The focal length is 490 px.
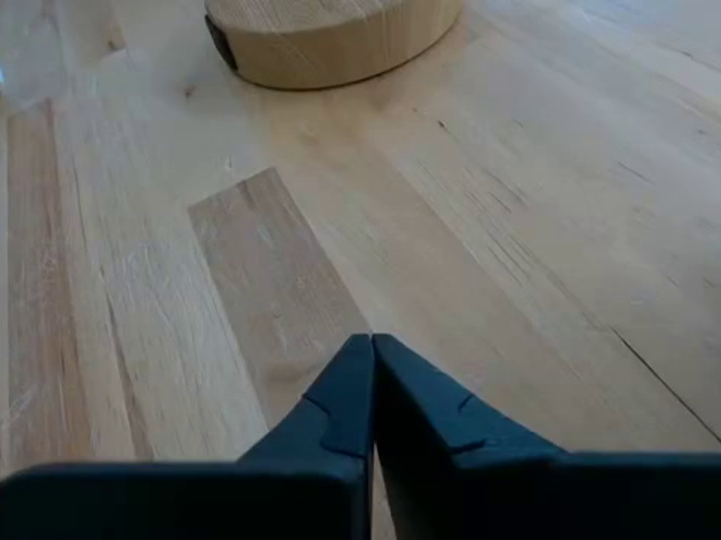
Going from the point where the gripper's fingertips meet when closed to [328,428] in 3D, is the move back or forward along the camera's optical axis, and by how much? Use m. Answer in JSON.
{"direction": "back", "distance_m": 0.045}

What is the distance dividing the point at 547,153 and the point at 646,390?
0.318 feet

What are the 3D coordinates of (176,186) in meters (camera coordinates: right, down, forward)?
(-0.086, -0.039, 0.222)

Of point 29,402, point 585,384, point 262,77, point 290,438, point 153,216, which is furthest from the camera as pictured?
point 262,77

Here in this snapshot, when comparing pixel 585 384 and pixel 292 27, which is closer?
pixel 585 384

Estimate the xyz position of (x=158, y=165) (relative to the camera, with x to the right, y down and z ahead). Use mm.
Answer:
(-99, -51, 233)

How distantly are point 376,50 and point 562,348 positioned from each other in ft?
0.532

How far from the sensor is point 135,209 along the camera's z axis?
0.714ft

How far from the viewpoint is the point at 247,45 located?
23.6 cm

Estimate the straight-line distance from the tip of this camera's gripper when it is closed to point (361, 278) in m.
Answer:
0.069

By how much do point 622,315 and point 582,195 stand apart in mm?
49

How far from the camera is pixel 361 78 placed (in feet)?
0.797

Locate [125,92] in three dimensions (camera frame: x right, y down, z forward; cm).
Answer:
(-13.9, -10.5, 27.9)

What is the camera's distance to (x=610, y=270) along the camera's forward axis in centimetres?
16.2

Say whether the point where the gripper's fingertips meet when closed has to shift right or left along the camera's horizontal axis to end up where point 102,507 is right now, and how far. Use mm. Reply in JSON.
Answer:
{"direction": "left", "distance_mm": 22}

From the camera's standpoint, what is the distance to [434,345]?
0.514 ft

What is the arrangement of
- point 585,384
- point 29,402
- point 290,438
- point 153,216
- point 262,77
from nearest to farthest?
point 290,438, point 585,384, point 29,402, point 153,216, point 262,77

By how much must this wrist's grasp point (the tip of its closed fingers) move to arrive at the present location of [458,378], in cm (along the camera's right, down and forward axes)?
(2.7, 1.4, 4.0)

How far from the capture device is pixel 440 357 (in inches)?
6.07

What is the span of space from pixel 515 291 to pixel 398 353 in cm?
8.1

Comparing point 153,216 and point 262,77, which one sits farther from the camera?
point 262,77

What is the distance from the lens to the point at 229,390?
0.521 ft

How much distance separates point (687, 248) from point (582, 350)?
51mm

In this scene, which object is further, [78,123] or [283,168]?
[78,123]

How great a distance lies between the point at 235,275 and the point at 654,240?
146mm

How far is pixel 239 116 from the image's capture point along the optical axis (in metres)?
0.244

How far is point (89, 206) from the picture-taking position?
225mm
